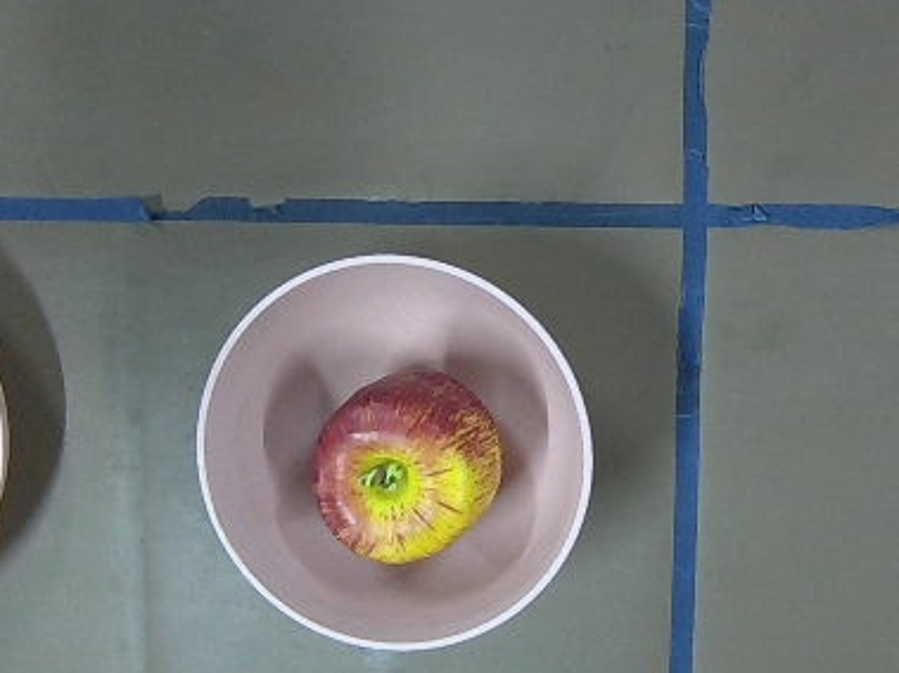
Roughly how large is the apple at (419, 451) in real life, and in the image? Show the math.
Physical span ~ 7.3 cm
Edge pixels: (335, 536), (474, 397)
Span in pixels = sqrt((474 - 335)**2 + (536 - 397)**2) = 197 px
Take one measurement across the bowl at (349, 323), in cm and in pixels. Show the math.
Physical span ~ 14.9 cm
Edge pixels: (394, 257), (394, 648)
Span in pixels = 648 - 257 = 391 px
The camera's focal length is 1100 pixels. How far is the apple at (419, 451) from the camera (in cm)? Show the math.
Depth = focal length * physical span / span in pixels = 1100 * 7.3 / 197 = 40.8 cm
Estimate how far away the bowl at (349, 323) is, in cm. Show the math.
Depth = focal length * physical span / span in pixels = 1100 * 14.9 / 391 = 41.9 cm
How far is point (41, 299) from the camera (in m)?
0.48
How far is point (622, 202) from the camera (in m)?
0.46
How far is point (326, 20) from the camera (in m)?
0.46
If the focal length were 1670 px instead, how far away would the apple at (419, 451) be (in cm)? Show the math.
Depth = focal length * physical span / span in pixels = 1670 * 7.3 / 197 = 61.9 cm
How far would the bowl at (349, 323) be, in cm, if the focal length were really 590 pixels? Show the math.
Depth = focal length * physical span / span in pixels = 590 * 14.9 / 391 = 22.5 cm
